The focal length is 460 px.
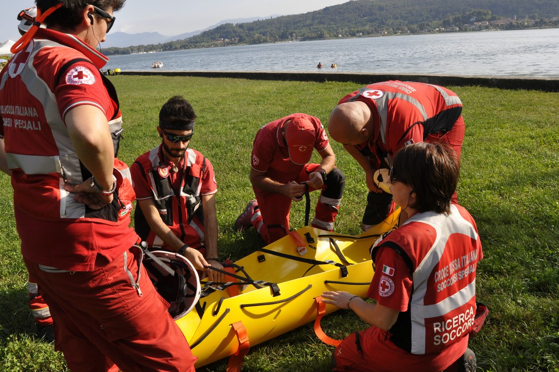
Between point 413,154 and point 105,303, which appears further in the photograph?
point 413,154

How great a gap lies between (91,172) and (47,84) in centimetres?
37

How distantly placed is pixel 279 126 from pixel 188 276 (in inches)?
69.3

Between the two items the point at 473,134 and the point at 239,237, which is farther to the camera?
the point at 473,134

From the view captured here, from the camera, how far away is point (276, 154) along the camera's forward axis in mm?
4716

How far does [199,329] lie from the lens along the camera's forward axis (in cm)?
295

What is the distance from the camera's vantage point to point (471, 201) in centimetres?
530

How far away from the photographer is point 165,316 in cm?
212

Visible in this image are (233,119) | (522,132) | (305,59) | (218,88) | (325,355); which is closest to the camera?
(325,355)

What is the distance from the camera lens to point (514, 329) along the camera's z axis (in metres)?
3.17

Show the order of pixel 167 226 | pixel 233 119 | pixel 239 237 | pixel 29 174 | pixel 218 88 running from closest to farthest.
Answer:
pixel 29 174 → pixel 167 226 → pixel 239 237 → pixel 233 119 → pixel 218 88

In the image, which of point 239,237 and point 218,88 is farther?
point 218,88

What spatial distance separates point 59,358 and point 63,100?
7.77 ft

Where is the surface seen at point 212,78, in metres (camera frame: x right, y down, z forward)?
(-3.39, -5.43, 23.10)

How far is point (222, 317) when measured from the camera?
3.03 m

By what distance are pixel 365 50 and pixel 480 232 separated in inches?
2231

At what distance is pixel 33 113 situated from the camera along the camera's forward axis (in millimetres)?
1777

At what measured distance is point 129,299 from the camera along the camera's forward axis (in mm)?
1988

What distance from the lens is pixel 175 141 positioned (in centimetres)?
362

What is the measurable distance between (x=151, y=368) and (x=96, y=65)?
4.42ft

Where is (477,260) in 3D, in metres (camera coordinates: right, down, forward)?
(1.07, 0.40, 2.50)

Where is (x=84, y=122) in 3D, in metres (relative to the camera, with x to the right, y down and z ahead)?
(-0.70, -0.23, 1.63)

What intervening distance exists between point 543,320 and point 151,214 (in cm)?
300
